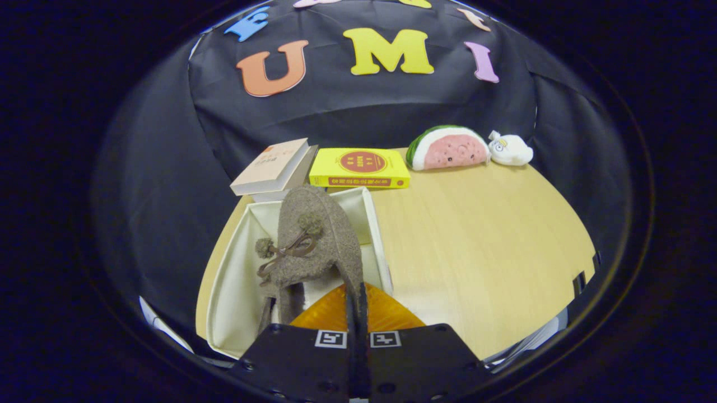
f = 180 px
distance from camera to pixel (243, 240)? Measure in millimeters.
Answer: 213 mm
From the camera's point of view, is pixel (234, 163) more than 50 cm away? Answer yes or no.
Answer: yes
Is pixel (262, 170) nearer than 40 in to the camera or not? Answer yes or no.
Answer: yes
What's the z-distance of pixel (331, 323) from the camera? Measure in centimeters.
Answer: 8.0 cm
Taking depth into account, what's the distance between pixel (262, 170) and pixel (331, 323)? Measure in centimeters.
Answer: 46.3 cm
